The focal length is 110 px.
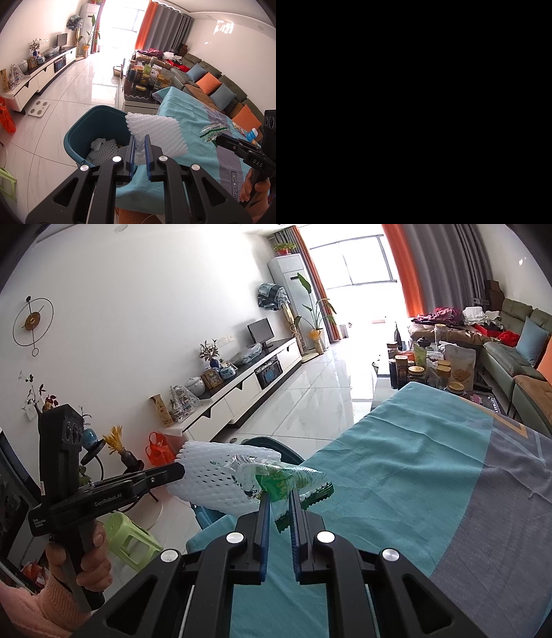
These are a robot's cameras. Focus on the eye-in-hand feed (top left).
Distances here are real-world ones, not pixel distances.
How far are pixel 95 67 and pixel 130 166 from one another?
237.7 cm

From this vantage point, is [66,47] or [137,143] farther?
[66,47]

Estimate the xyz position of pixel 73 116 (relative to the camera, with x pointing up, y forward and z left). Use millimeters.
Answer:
(-62, 964, 705)

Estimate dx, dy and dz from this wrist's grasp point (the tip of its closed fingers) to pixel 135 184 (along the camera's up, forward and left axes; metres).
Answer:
(-0.077, 0.003, 0.005)

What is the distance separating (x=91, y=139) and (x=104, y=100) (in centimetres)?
108.3

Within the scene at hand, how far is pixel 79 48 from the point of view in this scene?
7.036ft

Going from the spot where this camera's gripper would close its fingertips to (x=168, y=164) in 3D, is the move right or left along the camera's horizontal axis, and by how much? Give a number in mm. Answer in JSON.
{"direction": "right", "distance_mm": 21}

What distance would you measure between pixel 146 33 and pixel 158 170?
3.505 m

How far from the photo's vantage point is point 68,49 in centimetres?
154.8

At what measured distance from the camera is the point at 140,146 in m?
0.116

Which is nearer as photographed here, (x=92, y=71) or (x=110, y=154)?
(x=110, y=154)

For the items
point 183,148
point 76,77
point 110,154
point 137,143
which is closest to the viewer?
point 137,143

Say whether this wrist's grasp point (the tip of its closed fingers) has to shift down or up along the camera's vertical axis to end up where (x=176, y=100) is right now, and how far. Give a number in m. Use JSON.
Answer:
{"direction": "up", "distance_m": 0.070}

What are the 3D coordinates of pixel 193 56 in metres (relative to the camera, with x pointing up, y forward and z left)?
(1.446, 2.240, -1.421)

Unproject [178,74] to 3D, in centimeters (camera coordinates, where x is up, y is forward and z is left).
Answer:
(69.9, 185.9, -74.4)

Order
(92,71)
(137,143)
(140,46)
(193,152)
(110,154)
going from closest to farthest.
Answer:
(137,143), (193,152), (110,154), (92,71), (140,46)

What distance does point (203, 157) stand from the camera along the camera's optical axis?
20.1 centimetres

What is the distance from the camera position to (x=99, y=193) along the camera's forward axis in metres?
0.040

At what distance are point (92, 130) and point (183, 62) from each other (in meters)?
2.800

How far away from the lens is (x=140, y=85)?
1.002 metres

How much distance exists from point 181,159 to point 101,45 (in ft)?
12.997

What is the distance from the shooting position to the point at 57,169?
0.536 metres

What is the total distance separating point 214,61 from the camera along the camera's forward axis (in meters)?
1.765

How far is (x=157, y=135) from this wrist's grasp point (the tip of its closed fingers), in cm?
2.4

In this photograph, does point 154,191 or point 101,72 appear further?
point 101,72

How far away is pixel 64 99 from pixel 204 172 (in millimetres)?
1458

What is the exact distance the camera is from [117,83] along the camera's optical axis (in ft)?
5.668
